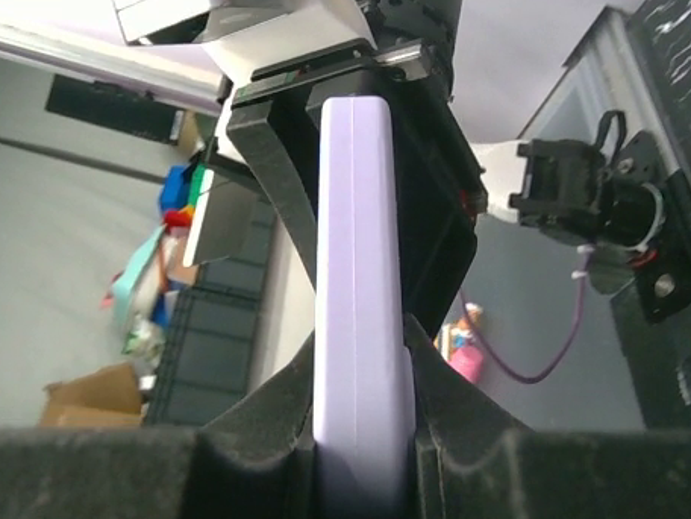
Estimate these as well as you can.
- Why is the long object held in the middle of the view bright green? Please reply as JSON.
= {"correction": "The long object in the middle is not bright green; it is pale lilac."}
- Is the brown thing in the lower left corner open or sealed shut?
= It looks open
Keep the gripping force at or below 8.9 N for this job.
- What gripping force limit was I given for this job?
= The gripping force limit is 8.9 N.
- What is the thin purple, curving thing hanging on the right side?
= It is a cable.
- How much farther from the viewer is pixel <93, 355> than pixel <105, 402>? [meters]
= 0.39
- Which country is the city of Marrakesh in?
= Marrakesh is in Morocco.
- Need depth of the lilac case seen at <355, 252> from the camera. [meters]
= 0.09
- How far back from pixel <170, 11> is pixel <247, 352> along the optical axis? [meters]
= 2.27
- What is the depth value of pixel <155, 191>? [meters]
= 3.22
